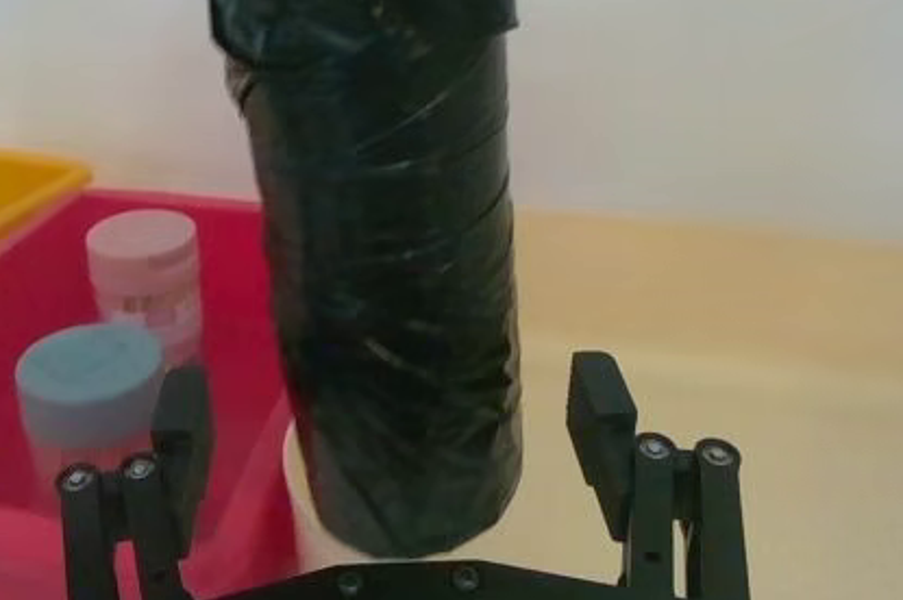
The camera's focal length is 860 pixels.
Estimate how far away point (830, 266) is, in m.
0.405
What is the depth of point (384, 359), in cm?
14.1
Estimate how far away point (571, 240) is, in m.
0.431
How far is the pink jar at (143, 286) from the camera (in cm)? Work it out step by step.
True span ≈ 4.6 cm
Edge pixels: (94, 288), (198, 284)
Span in pixels = √((198 - 94)² + (288 - 284)²) = 104 px
Distance = focal length · true span / span in pixels = 860 · 4.6 / 104 = 38.0 cm
